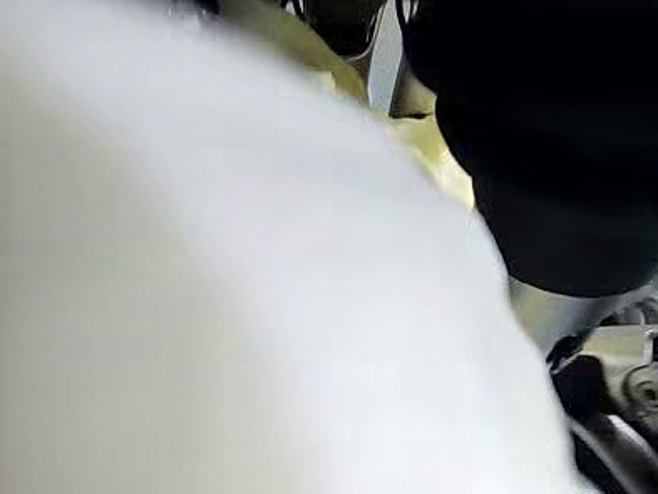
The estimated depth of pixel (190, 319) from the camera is 7.2cm.
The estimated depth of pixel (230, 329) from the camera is 7.3cm.
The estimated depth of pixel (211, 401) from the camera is 6.9cm.
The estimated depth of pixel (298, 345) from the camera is 7.5cm.
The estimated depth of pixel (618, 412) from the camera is 10.7cm.
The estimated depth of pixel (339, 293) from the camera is 8.0cm.
